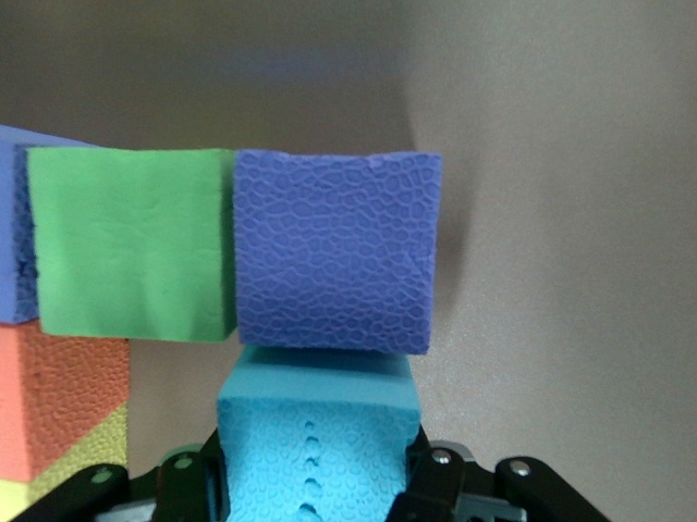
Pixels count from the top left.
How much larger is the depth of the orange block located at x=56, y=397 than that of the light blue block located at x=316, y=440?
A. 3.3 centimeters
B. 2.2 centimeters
A.

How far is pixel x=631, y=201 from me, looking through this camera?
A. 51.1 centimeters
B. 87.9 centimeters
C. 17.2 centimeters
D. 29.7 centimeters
C.

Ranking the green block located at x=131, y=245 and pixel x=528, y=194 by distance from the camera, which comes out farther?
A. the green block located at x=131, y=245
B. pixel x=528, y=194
B.

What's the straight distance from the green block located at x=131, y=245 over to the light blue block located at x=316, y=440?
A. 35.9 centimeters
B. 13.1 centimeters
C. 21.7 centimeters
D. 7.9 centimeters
D.

